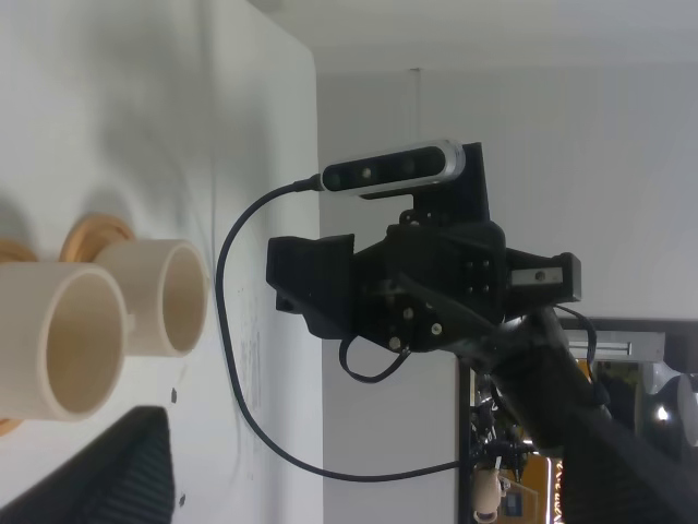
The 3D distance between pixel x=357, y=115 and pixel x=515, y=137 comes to 18.6 cm.
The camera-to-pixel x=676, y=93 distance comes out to 75.6 cm.
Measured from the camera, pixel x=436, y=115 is 77.0 cm away.
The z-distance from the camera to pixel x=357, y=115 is 76.9 cm.
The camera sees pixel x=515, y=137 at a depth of 77.4 cm.
